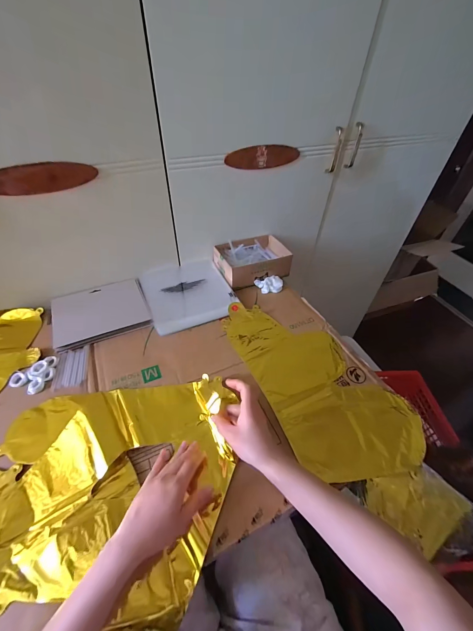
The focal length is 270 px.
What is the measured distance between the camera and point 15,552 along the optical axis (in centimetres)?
32.8

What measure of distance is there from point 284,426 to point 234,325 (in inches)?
9.54

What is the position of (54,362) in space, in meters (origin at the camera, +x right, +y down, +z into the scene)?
(-0.355, 0.092, 0.517)

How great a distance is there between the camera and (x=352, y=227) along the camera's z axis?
4.763 ft

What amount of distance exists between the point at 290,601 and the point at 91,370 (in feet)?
1.658

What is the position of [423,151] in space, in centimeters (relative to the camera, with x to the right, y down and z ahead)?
(74.3, -65.1, 105.4)

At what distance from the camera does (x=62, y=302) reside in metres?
0.617

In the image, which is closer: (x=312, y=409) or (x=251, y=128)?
(x=312, y=409)

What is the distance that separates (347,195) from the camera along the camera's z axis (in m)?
1.451

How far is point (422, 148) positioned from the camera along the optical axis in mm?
1055

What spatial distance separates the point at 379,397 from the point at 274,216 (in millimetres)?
576

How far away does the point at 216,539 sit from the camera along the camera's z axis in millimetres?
351

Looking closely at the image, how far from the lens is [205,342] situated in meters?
0.579

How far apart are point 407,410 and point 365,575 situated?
0.879 ft

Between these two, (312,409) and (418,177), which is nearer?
(312,409)

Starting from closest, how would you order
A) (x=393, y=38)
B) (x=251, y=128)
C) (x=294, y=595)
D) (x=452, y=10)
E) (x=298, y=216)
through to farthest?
(x=294, y=595) → (x=251, y=128) → (x=298, y=216) → (x=452, y=10) → (x=393, y=38)

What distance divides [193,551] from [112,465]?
0.527 feet

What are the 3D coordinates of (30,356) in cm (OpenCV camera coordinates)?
(-41.2, 8.2, 52.9)

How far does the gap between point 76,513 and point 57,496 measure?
1.54 inches

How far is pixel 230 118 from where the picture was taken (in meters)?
0.648

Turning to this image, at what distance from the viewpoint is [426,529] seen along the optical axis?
21.59 inches

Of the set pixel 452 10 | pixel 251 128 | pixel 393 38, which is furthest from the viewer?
pixel 393 38

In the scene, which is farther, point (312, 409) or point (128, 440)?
point (312, 409)
